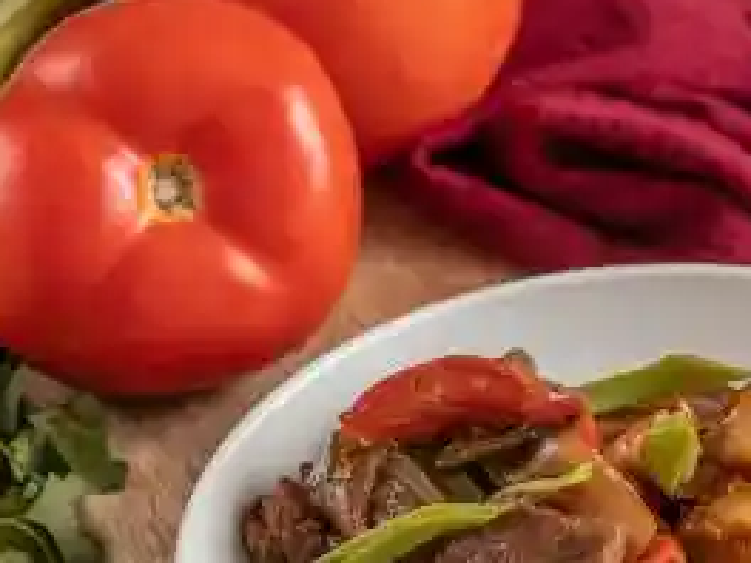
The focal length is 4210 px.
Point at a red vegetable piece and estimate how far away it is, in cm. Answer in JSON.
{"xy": [456, 402], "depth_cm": 91.0}
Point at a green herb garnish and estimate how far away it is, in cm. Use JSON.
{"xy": [391, 550], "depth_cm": 87.5}
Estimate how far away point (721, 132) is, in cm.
103.9
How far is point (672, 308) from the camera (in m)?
0.98
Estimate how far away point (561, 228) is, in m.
1.02
